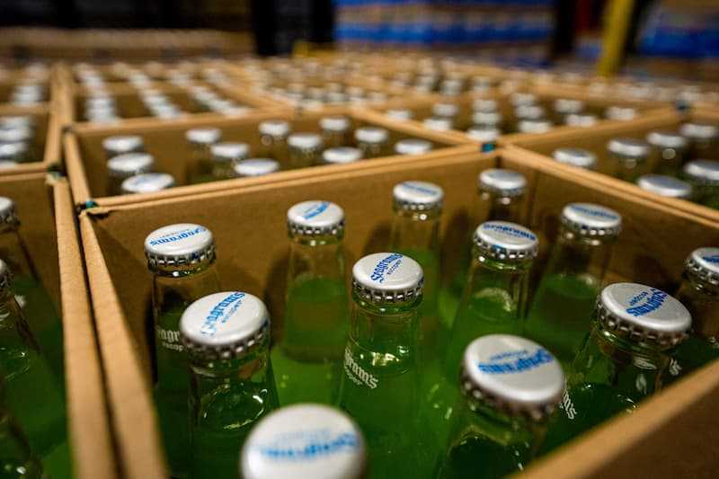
**Do you think the green glass bottle near (170, 301) or the bottle cap near (512, 376) is closer to the camera?**
bottle cap

**Jaw opening for the bottle cap near (512, 376) in centimetres? Leave out the unit.**
3.2

**Determine the distance from the bottle cap near (512, 376) to the green glass bottle near (170, 301). Report lengths in centimetres. Leave out the unit.**
15.4

